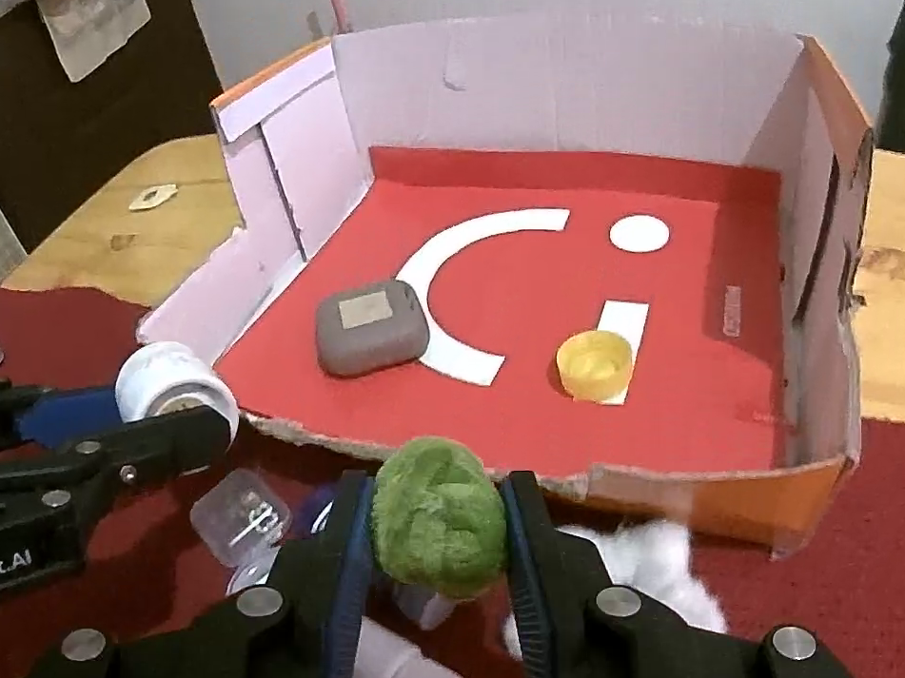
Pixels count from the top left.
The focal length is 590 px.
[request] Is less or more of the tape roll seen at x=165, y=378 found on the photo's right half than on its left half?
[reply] less
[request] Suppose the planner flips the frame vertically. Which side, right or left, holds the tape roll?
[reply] left
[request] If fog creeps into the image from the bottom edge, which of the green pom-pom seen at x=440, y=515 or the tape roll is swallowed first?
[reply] the green pom-pom
